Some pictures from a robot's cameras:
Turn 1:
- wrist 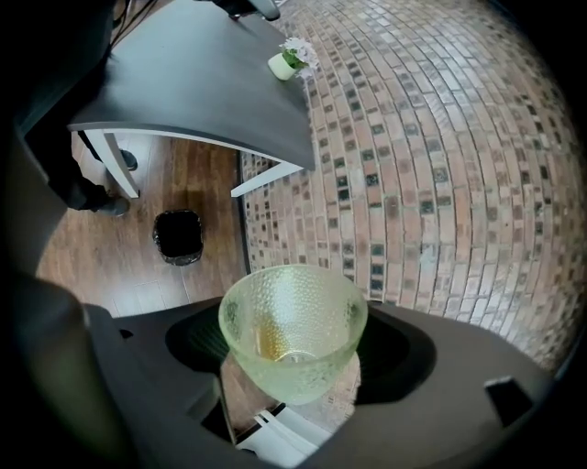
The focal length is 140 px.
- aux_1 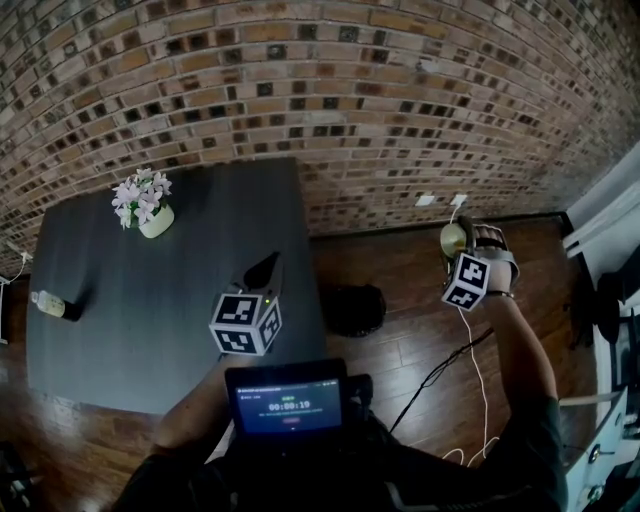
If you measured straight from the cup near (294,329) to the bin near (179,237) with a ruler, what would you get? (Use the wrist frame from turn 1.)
83.0 cm
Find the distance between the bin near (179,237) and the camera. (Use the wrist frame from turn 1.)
63.6 cm
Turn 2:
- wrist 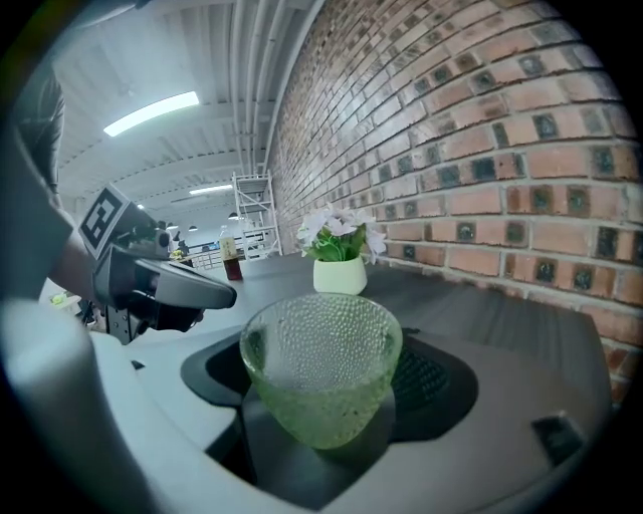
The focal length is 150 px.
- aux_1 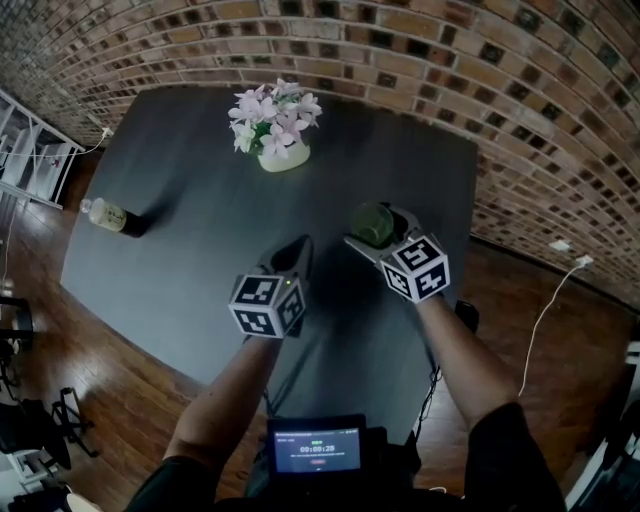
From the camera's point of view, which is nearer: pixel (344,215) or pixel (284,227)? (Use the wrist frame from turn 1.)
pixel (344,215)
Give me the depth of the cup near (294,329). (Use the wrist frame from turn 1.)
9.9 cm
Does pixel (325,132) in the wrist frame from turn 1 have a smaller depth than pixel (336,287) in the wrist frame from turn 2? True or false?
false
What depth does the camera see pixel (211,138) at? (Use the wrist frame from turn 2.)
213.6 cm
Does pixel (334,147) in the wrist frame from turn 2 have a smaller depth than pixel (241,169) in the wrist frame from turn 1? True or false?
true
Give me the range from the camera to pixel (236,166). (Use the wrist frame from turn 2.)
296.9 cm
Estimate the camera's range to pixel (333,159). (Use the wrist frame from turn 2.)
64.3 cm
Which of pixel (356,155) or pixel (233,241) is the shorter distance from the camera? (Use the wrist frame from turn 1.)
pixel (356,155)
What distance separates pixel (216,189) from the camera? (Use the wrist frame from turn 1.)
96.8 cm
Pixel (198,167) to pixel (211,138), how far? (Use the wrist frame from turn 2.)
85.5 cm
